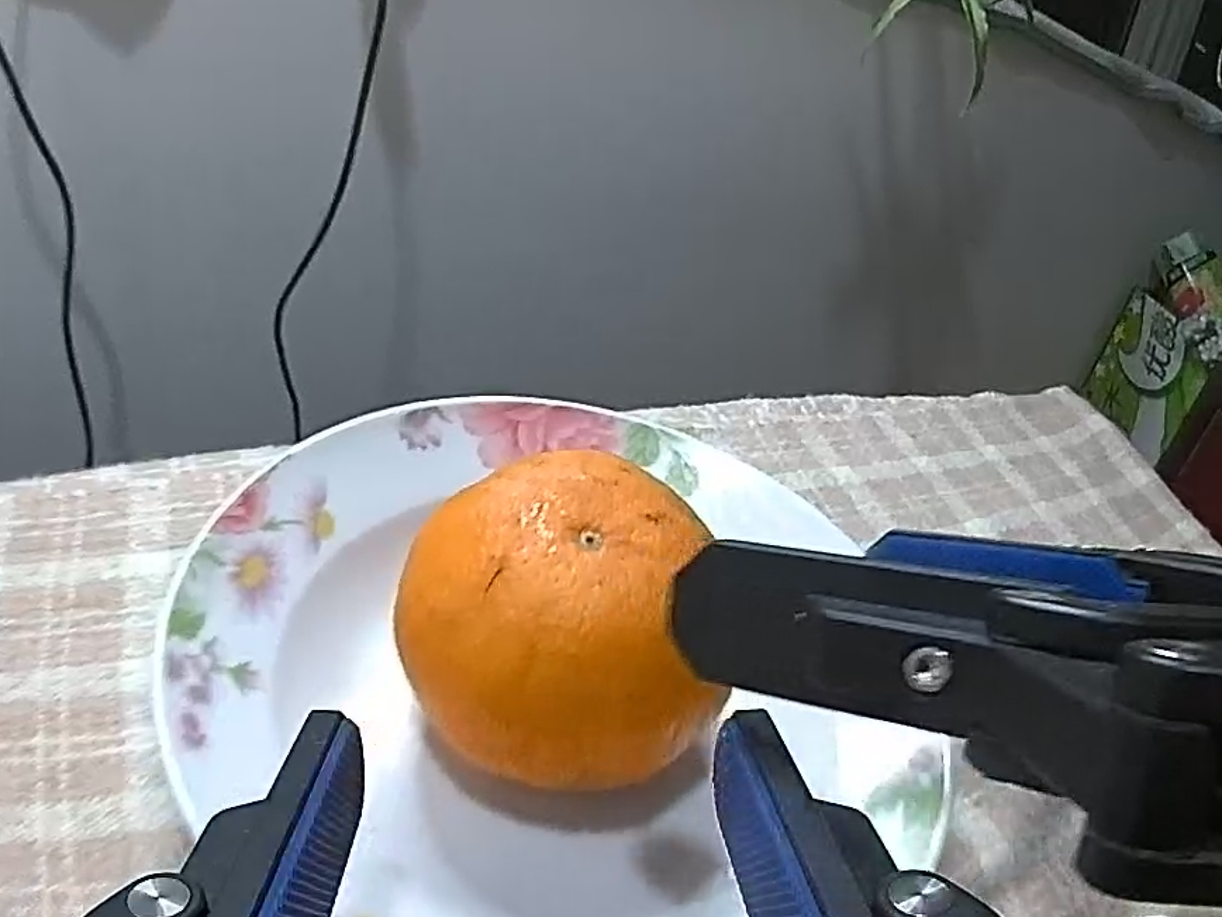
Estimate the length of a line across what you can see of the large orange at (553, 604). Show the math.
Real size ≈ 6.8 cm
Opposite edges: (541, 454), (570, 791)
Size in the image = √((570 - 541)² + (791 - 454)²) = 338 px
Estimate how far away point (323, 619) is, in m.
0.197
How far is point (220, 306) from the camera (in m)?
0.412
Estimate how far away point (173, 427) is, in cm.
44.6
